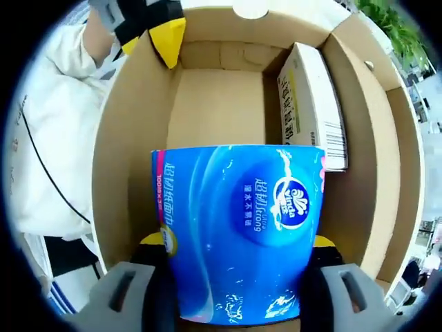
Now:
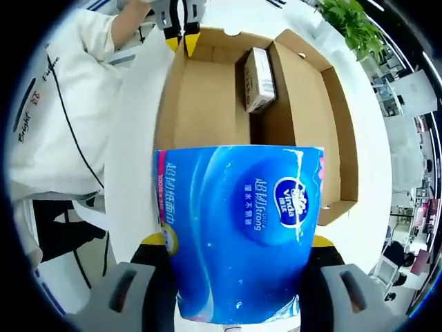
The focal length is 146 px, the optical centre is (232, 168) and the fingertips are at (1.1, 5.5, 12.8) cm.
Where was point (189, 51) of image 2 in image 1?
[167, 55]
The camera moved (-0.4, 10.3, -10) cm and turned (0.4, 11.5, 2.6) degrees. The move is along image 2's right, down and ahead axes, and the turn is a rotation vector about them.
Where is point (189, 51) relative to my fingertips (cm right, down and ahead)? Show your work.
Same point in image 1: (167, 55)
Lens distortion: large, but it mostly cancels out here
With the camera's turn undone = (167, 55) rotated by (-0.4, -11.5, -2.6) degrees = (122, 47)
Shift in x = 122 - 189 = -67 px
Pixels from centre = 122 - 232 = -110 px
Depth = (focal length * move right - pixels from centre * move ahead) / shift = (146 * (-0.4) - (-110) * (-10)) / (-67) = (-58.4 - 1100) / (-67) = -1158.4 / (-67) = 17.3 cm
Right of the camera ≈ -7.0 cm
Down from the camera ≈ -19.0 cm
Offset = (right, down, depth) - fingertips = (-7.0, -19.0, 17.3) - (1.1, 5.5, 12.8) = (-8.1, -24.5, 4.5) cm
Is that point where the fingertips would close? no
